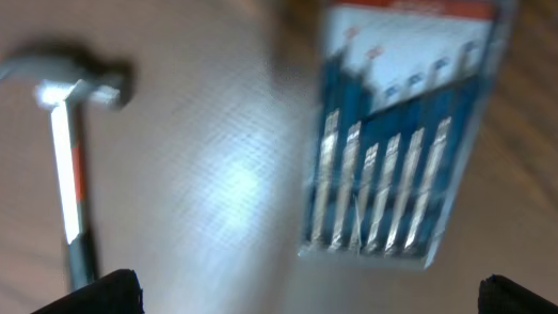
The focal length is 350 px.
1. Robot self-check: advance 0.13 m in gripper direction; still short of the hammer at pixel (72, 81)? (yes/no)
no
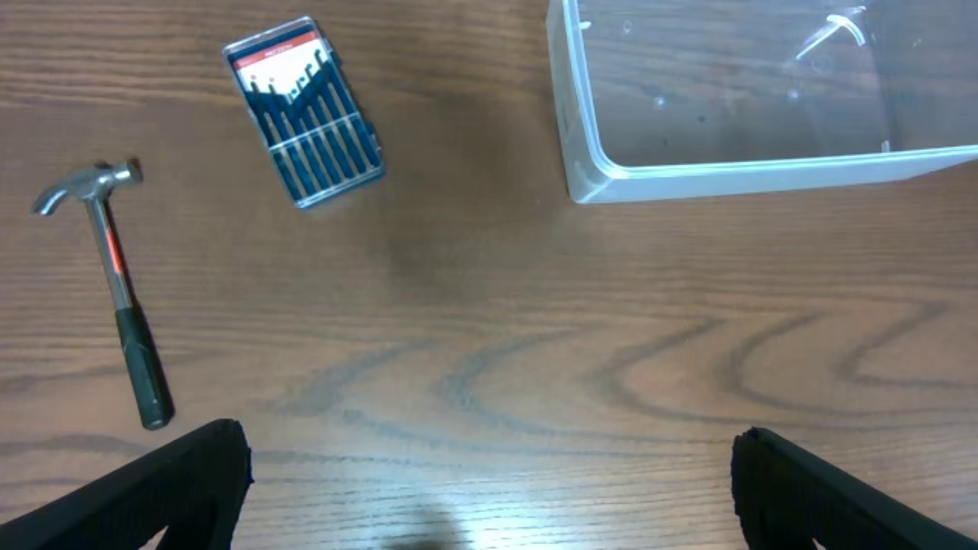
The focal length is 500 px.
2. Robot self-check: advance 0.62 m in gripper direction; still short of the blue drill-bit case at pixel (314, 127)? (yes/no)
no
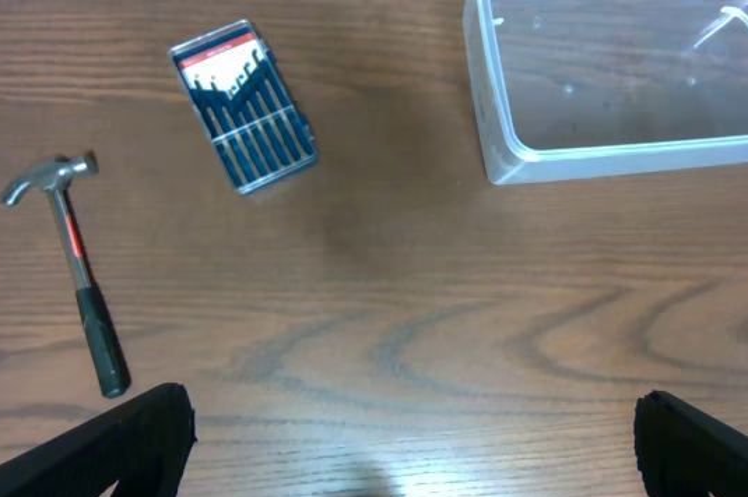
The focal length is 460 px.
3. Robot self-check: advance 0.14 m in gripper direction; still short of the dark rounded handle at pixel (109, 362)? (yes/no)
yes
